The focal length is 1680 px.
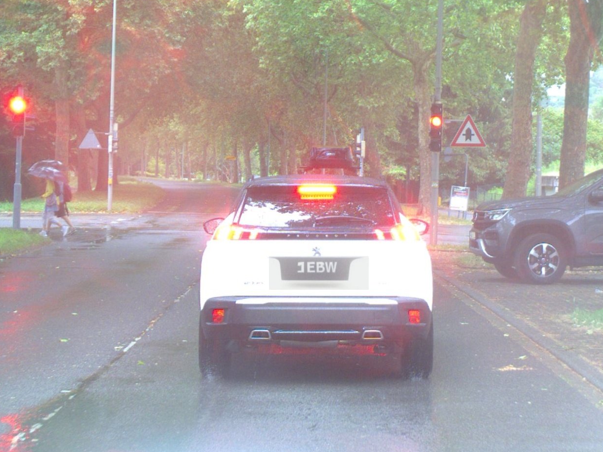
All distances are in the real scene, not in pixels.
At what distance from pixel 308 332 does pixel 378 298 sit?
55 cm

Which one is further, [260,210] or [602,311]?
[602,311]

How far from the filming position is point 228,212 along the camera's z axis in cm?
1200

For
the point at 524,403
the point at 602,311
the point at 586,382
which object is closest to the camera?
the point at 524,403

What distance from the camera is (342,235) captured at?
12.0m

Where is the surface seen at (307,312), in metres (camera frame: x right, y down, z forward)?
(0.04, 0.60, 11.85)

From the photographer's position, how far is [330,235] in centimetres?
1198

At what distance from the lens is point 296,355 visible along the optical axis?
12.0 metres

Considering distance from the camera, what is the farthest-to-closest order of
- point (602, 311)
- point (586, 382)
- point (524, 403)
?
point (602, 311) > point (586, 382) > point (524, 403)

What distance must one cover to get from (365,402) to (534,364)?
8.95 ft

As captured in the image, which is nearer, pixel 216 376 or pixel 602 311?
pixel 216 376

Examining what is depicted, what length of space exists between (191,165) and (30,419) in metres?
2.34

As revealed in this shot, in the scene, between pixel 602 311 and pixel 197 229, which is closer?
pixel 197 229

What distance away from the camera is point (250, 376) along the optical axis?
1222cm

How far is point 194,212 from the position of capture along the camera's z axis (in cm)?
1209

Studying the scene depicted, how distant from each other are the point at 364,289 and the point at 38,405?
2432mm

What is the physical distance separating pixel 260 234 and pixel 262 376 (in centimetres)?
101

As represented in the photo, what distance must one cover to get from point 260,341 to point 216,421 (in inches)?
25.7

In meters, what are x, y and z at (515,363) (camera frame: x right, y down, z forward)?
(1.81, 1.16, 14.12)

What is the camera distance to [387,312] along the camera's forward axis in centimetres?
1190

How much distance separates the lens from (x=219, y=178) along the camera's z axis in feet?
39.4

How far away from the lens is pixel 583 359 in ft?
46.6

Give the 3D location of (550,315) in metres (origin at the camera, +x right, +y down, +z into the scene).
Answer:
(2.79, 1.00, 18.71)
